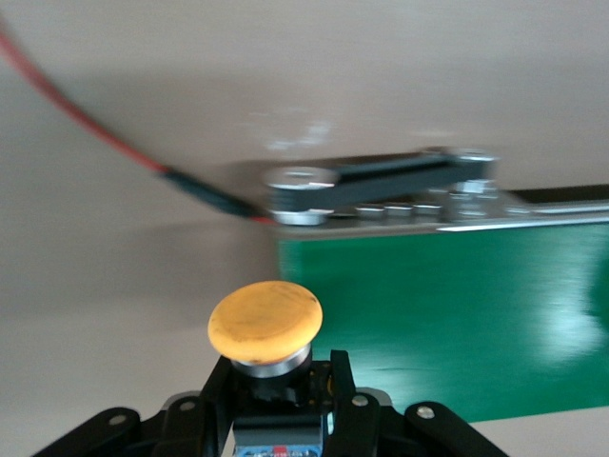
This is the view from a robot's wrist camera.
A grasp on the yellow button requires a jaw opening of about 37 millimetres.
